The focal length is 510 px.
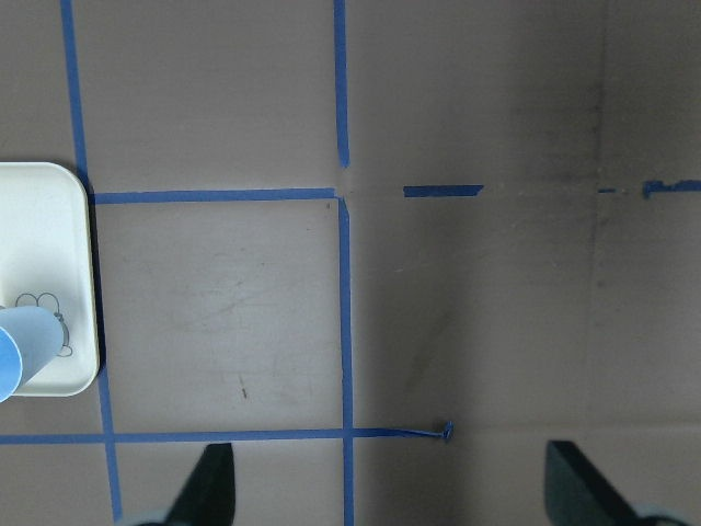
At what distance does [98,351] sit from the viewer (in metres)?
0.488

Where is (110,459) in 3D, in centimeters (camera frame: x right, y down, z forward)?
(-24.9, 20.1, 51.4)

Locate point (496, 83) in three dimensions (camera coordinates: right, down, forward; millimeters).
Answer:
(128, -162, 458)

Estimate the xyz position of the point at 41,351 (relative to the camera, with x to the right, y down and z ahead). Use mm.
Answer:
(-274, 77, 440)

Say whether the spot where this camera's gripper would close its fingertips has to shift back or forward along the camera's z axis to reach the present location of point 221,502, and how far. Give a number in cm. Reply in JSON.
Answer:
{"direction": "back", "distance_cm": 2.9}

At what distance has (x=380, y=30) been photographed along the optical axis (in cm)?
45.0

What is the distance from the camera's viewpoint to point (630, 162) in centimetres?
47.1

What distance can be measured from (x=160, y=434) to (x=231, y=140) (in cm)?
30.0

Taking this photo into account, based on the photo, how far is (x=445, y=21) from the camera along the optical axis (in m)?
0.450

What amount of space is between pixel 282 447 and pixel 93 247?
0.881 feet

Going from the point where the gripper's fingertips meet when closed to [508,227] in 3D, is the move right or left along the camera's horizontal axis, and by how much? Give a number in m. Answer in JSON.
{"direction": "right", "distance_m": 0.133}

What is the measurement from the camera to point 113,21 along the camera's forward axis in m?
0.447

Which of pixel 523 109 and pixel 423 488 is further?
pixel 423 488

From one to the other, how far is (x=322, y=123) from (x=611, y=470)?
455mm

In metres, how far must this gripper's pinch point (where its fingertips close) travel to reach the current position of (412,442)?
0.377

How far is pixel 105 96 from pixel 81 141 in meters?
0.047

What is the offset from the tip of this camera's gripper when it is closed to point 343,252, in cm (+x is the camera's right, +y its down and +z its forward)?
(-2.3, -6.8, 32.1)

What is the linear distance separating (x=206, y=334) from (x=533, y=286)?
32.1 cm

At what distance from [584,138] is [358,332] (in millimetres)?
278

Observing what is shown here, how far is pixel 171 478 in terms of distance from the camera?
0.518m

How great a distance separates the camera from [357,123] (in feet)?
1.519

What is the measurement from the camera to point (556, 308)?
0.493 metres

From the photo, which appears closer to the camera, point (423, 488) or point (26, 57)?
point (26, 57)

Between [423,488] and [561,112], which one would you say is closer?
[561,112]

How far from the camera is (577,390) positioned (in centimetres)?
50.6
